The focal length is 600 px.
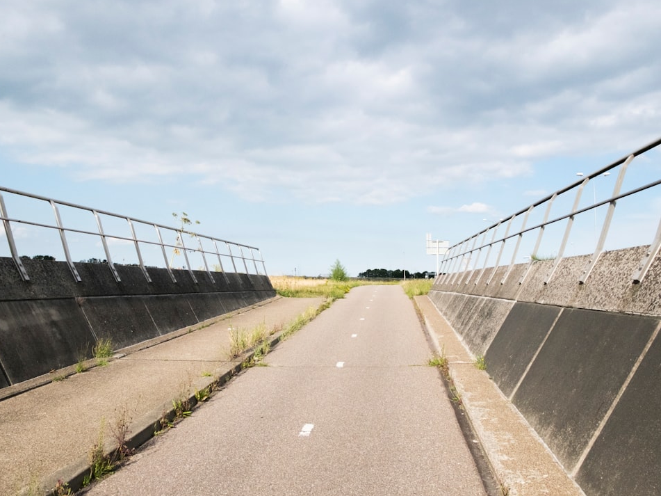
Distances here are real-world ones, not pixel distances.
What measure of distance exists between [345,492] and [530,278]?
6.10 metres

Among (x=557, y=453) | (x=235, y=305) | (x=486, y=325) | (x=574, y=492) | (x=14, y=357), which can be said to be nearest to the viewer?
(x=574, y=492)

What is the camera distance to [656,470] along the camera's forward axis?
12.2 feet

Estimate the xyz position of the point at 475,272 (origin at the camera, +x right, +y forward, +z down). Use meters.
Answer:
(4.58, 19.11, 0.77)

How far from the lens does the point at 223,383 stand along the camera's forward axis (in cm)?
983

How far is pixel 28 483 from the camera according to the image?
477 centimetres

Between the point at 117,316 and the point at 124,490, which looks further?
the point at 117,316

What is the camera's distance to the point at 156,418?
6.99 m

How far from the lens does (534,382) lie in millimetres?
6997

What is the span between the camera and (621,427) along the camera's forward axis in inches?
172

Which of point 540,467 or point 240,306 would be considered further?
point 240,306

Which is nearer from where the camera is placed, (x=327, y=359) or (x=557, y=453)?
(x=557, y=453)

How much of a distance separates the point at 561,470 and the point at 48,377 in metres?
7.76

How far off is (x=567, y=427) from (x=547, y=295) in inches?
125

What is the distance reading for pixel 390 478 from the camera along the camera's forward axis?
5284 mm

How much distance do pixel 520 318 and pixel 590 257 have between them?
2039 millimetres

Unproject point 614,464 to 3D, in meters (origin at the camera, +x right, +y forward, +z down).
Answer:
(2.00, 4.26, 1.52)

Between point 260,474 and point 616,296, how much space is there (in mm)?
3716

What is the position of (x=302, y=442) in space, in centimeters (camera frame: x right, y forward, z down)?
(-30, 640, 206)

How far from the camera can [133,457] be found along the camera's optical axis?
19.4 ft

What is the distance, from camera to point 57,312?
10882 mm

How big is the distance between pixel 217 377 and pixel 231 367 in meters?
1.00

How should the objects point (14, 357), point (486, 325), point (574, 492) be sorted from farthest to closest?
point (486, 325) → point (14, 357) → point (574, 492)
